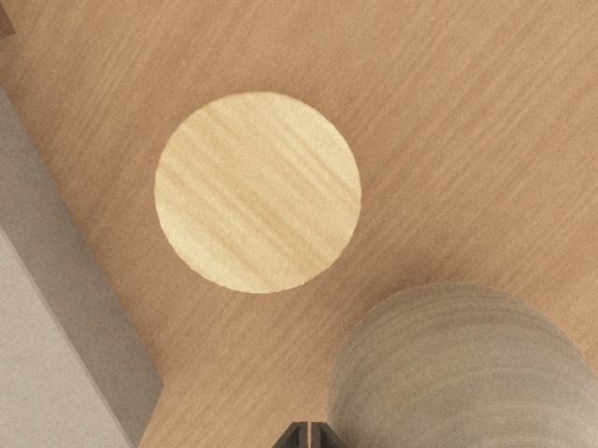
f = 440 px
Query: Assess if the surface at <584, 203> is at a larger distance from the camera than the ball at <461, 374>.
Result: Yes.
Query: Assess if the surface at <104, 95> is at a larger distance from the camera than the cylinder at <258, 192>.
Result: Yes.
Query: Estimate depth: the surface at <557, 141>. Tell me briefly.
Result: Looks like 12.6 centimeters.
